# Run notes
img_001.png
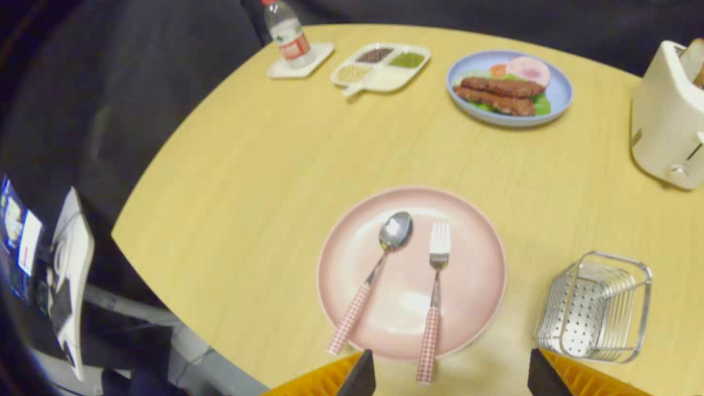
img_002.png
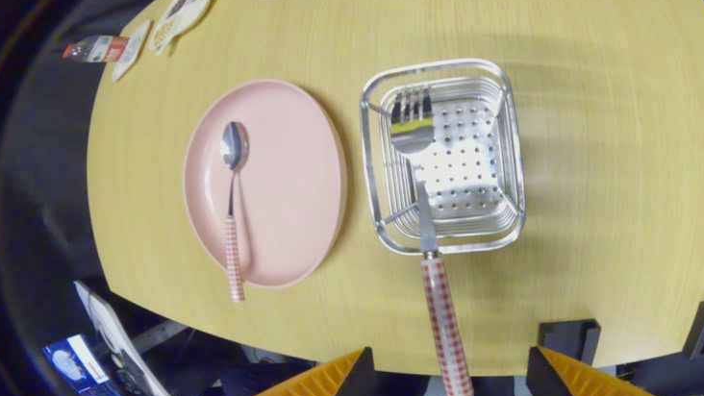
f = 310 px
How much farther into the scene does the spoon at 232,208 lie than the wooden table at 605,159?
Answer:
12.5 centimetres
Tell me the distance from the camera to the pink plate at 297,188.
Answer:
28.3 centimetres
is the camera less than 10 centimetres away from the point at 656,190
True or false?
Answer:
false
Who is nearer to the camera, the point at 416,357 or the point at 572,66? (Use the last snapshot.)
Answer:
the point at 572,66
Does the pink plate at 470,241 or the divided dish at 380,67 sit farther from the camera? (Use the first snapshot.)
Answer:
the divided dish
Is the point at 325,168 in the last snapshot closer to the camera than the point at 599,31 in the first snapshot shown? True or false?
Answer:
true
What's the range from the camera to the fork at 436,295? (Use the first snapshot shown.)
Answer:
28.8 centimetres
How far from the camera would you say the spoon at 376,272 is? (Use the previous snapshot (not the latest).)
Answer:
31.7 centimetres
